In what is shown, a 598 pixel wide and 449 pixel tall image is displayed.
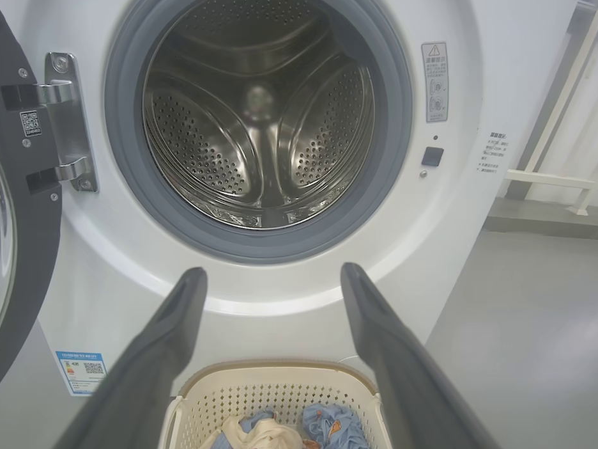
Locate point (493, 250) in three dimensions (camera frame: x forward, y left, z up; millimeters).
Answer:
(1244, -756, -102)

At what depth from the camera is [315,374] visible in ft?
1.60

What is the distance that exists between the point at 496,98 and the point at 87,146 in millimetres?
445

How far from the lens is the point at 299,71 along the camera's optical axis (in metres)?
0.64

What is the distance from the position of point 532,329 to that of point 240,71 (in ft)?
3.23

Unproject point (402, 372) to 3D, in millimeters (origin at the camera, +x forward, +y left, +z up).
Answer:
(67, -22, -32)

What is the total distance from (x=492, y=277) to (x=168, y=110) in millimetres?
1096

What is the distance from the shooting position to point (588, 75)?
133.2cm

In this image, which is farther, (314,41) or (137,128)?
(314,41)

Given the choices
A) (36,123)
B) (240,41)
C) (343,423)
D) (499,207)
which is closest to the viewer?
(36,123)

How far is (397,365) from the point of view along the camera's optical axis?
6.9cm

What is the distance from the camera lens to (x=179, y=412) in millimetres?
387

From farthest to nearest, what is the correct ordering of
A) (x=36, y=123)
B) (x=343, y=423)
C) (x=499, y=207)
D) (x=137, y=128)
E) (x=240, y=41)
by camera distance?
(x=499, y=207) > (x=240, y=41) > (x=343, y=423) > (x=137, y=128) > (x=36, y=123)

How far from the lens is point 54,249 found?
305 millimetres

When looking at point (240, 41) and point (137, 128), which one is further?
point (240, 41)

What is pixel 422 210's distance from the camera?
0.42 meters

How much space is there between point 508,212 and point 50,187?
1.65 metres

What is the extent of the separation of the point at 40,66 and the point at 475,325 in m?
1.00

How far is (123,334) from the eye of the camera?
43.0 centimetres

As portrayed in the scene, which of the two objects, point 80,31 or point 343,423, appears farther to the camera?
point 343,423

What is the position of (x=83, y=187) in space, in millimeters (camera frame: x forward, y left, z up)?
(344, 245, 43)

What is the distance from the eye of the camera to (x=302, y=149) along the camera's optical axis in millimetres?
714

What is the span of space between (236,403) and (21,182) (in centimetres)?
42.3
